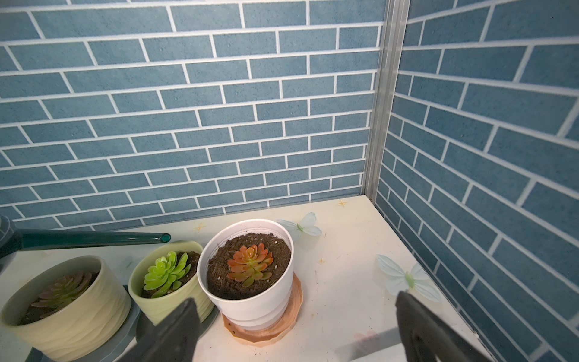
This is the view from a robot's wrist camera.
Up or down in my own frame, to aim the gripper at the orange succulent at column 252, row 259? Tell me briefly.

Go down.

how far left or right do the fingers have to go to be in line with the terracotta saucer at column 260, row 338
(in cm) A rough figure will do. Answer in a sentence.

The left/right gap between the gripper fingers and the terracotta saucer at column 260, row 338 measures 5 cm left.

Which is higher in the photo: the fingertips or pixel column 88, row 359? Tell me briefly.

The fingertips are higher in the photo.

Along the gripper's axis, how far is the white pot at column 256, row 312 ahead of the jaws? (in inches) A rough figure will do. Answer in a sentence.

The fingertips would come level with the white pot at column 256, row 312 after a forward move of 4 in.

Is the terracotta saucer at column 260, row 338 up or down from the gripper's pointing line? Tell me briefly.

The gripper should go down.

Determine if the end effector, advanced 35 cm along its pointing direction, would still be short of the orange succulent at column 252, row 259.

No

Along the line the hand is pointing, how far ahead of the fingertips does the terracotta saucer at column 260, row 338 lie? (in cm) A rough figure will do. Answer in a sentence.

The forward offset of the terracotta saucer at column 260, row 338 from the gripper's fingertips along the tool axis is 11 cm.

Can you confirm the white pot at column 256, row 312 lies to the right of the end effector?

No

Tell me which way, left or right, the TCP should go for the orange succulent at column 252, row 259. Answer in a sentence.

Relative to the gripper, the orange succulent at column 252, row 259 is on the left.

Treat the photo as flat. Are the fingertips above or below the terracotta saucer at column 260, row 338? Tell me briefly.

In the photo, the fingertips are above the terracotta saucer at column 260, row 338.

